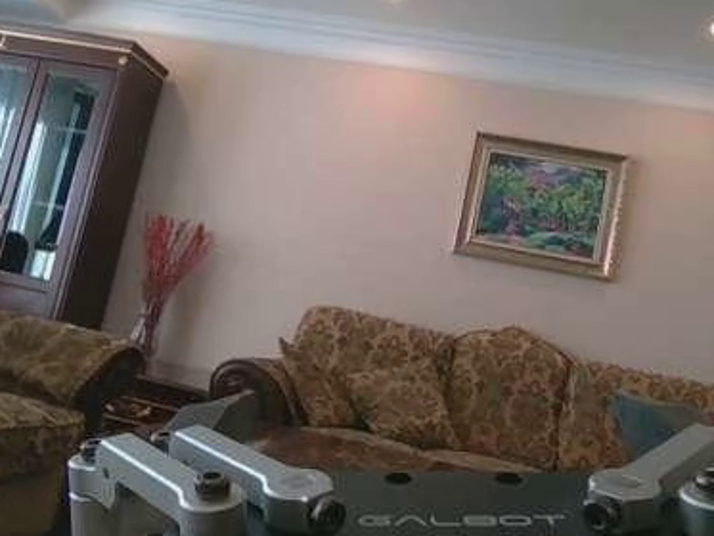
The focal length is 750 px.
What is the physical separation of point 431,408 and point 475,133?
1.457 metres

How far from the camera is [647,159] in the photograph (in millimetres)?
3636

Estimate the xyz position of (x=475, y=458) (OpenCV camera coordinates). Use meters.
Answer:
(0.459, 0.733, 2.895)

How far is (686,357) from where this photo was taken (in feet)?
11.414

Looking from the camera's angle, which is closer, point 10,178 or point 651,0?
point 651,0

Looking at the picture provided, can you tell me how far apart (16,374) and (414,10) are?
2.489m

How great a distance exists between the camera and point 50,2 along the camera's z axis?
418.7 centimetres

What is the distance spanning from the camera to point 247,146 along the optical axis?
13.278 feet

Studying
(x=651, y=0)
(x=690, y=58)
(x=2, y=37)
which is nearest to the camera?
(x=651, y=0)

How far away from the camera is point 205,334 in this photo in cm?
394.1

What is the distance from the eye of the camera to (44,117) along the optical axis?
12.702 ft

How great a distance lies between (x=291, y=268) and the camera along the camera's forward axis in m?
3.909

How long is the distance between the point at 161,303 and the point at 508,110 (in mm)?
2026

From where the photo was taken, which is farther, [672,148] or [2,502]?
[672,148]

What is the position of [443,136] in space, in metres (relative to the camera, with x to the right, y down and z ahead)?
(0.449, -0.681, 3.850)

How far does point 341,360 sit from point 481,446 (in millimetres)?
731

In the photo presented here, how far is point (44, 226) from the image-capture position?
3813 millimetres

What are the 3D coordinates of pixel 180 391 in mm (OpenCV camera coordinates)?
(-692, 486, 3026)

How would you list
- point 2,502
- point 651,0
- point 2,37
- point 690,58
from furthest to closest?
point 2,37 > point 690,58 > point 651,0 > point 2,502

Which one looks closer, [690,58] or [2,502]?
[2,502]

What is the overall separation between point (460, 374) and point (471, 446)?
32.6 centimetres

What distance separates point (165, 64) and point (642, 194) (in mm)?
2667

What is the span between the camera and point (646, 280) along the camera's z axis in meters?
3.563
